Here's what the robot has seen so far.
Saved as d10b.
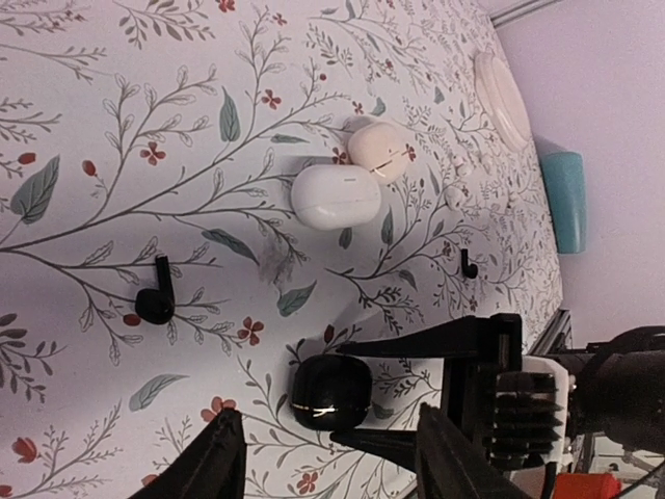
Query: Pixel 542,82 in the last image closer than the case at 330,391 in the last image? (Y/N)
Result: N
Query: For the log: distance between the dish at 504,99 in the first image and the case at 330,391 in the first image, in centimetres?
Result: 50.3 cm
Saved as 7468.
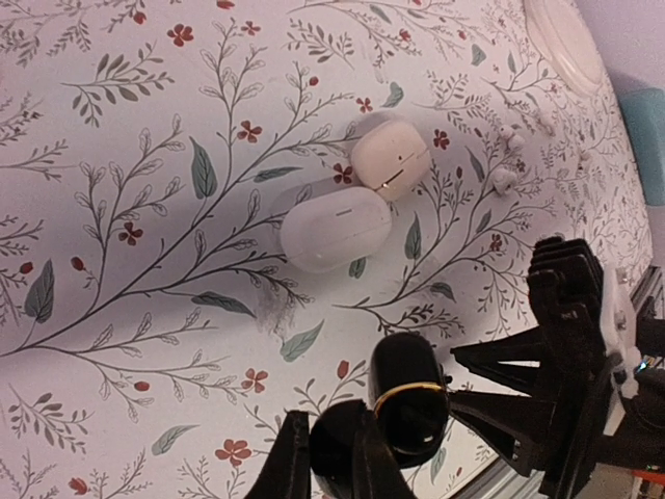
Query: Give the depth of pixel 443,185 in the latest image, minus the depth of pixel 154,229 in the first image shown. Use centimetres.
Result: 9.8 cm
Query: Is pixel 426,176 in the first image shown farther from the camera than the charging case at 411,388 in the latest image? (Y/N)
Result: Y
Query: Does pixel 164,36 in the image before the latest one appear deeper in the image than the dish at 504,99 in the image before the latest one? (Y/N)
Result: N
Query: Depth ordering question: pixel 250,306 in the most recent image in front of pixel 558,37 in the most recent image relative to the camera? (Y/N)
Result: Y
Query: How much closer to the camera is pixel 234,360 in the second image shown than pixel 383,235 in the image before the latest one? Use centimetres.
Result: 8.2 cm
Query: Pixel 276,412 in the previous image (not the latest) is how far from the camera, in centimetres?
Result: 17.9 cm
